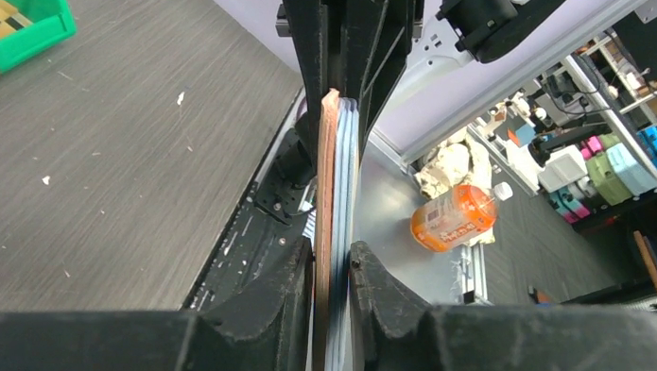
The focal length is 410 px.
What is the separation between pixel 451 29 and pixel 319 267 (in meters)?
0.442

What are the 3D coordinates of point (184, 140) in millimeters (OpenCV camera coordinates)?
(-203, -64, 582)

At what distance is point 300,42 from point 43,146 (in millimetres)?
408

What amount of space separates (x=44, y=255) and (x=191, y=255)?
0.150 meters

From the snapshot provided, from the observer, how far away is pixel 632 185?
14.878 ft

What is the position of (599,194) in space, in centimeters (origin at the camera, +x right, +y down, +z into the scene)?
(318.7, 11.1, 470.5)

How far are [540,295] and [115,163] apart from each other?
11.639 feet

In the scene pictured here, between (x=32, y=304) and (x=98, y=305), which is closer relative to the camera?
(x=32, y=304)

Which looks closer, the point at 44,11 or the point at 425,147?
the point at 44,11

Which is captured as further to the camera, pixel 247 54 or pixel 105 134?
pixel 247 54

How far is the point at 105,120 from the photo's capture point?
20.27 inches

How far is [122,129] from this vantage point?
524 mm

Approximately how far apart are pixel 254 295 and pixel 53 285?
15.61 inches

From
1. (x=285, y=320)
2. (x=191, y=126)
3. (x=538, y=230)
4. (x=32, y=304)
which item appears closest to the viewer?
(x=285, y=320)

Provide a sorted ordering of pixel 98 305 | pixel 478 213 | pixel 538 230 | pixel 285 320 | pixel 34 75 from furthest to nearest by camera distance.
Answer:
1. pixel 538 230
2. pixel 478 213
3. pixel 34 75
4. pixel 98 305
5. pixel 285 320

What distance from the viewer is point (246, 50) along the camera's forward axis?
78.8 cm

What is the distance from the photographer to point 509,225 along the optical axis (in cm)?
359.4

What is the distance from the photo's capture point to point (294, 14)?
0.554ft

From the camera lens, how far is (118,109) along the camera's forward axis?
53.5 centimetres

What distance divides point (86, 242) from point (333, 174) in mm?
404

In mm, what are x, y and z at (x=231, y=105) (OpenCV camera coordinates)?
(-161, -133, 683)

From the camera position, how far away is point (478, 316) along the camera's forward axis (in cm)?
3.3

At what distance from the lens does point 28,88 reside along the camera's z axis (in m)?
0.470
